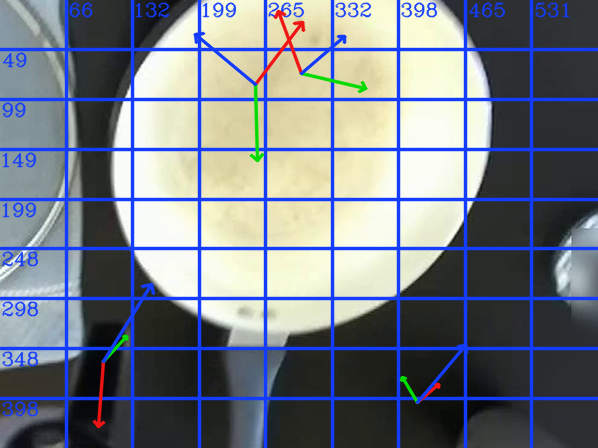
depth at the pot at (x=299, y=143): 68.8 cm.
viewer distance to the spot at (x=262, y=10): 62.6 cm.
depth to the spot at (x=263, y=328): 69.1 cm.
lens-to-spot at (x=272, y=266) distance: 71.1 cm.
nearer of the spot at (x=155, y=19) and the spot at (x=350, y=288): The spot at (x=155, y=19).
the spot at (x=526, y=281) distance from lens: 82.1 cm.
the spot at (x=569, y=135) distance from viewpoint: 78.0 cm.
